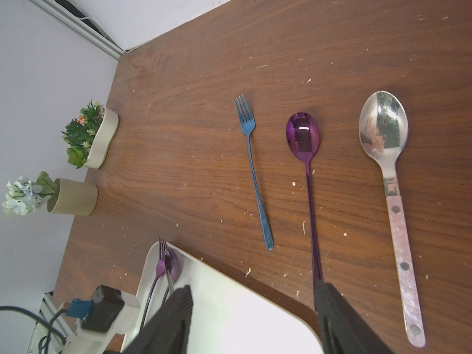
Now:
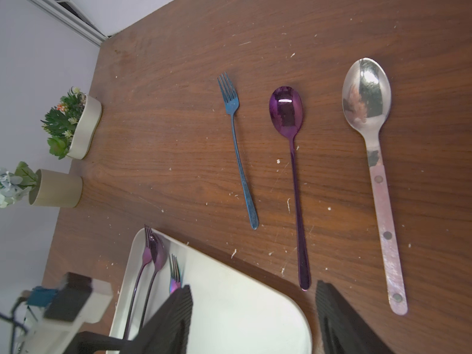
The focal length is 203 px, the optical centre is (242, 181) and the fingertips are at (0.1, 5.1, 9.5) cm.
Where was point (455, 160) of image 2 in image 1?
out of view
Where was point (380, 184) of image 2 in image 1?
[397, 214]
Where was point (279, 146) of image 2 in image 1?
[295, 168]
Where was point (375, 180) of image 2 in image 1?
[392, 209]
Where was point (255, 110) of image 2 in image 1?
[270, 132]
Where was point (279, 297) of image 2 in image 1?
[292, 319]
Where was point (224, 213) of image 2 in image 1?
[239, 232]
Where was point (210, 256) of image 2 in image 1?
[223, 273]
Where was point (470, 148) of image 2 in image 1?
out of view
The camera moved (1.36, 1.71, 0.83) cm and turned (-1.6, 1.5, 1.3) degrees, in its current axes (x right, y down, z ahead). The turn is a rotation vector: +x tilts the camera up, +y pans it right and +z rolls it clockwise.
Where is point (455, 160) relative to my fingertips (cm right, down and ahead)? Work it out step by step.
Same point in image 1: out of view, so can't triangulate
Depth by eye ~ 16.1 cm
Right of the camera ~ 16.9 cm
Down from the camera ~ -1.5 cm
From the fingertips = (right, down, depth) - fingertips = (16.9, -1.5, 16.1) - (0.1, 5.1, 9.5) = (16.8, -6.6, 6.6) cm
Between the fingers? no
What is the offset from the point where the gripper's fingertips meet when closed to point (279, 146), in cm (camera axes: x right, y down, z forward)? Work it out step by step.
Same point in image 1: (295, 168)
Lens distortion: small
Corrected for the turn = (295, 168) rotated by (1.6, -1.5, -1.3) degrees = (289, 161)
Disparity in y = 161 - 146 = 15 px
Pixels from centre = 161 - 181 = -20 px
Depth = (focal length * move down - pixels from centre * move ahead) / disparity = (203 * 1.71 - (-20) * 0.83) / 15 = (347.13 - (-16.6)) / 15 = 363.73 / 15 = 24.2 cm
Right of the camera ~ 4.5 cm
Down from the camera ~ -3.9 cm
From the fingertips = (right, down, depth) - fingertips = (4.5, -3.9, 24.2) - (0.1, 5.1, 9.5) = (4.4, -9.0, 14.7) cm
Between the fingers? no
